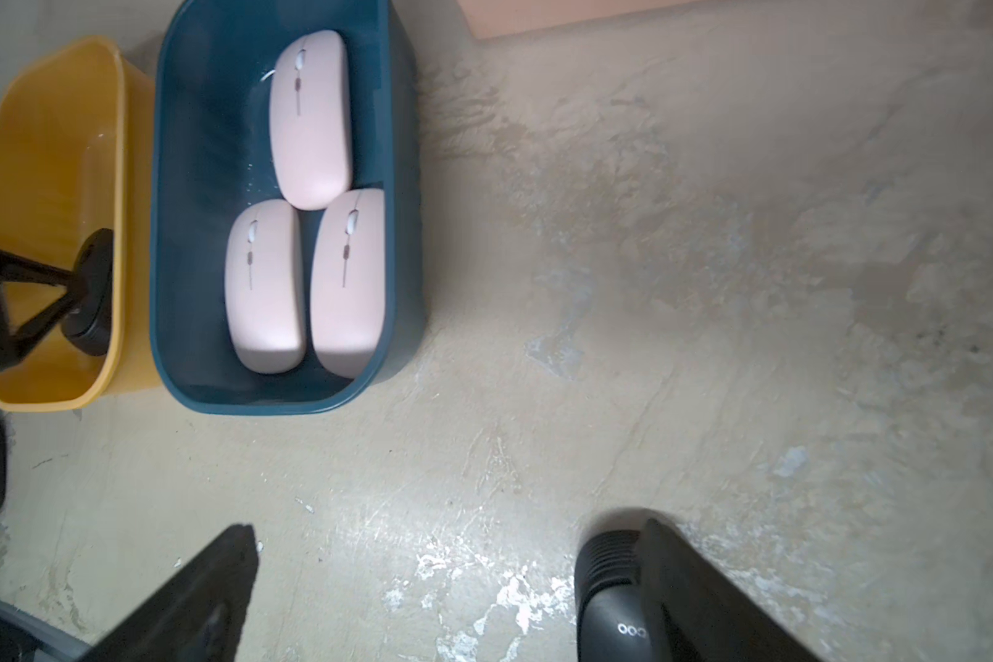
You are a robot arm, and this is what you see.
Report the horizontal and vertical correction that brings the gripper in line with the dark blue plastic bin at (181,148).
0.174 m left, 0.062 m up

In the direction the gripper is pointing, how far off is the dark blue plastic bin at (181,148)?
About 0.226 m

